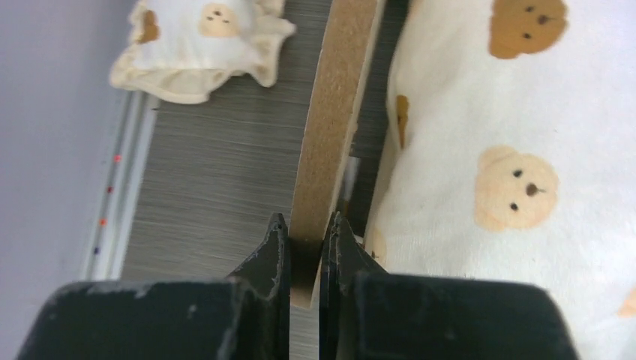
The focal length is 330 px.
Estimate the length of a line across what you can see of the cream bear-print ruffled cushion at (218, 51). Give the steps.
Physical size ≈ 15.9 cm
Endpoints: (124, 51), (279, 51)
Size in pixels = 279 - 124 = 155 px
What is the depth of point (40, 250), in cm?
32.3
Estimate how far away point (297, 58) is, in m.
0.358
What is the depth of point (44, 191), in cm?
31.7
